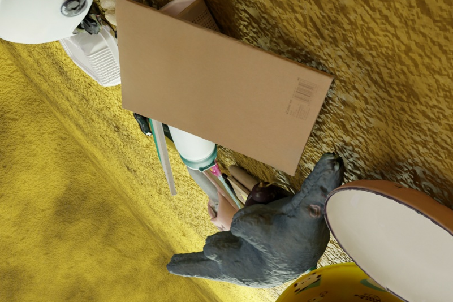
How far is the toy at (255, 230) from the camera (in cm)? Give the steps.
Edges: (170, 259), (340, 185)
Physical size ≈ 23.5 cm
Size in the image = √((340 - 170)² + (259 - 185)²) = 185 px
Focal length ≈ 520 px
Depth = focal length · physical size / size in the image = 520 · 23.5 / 185 = 66.1 cm
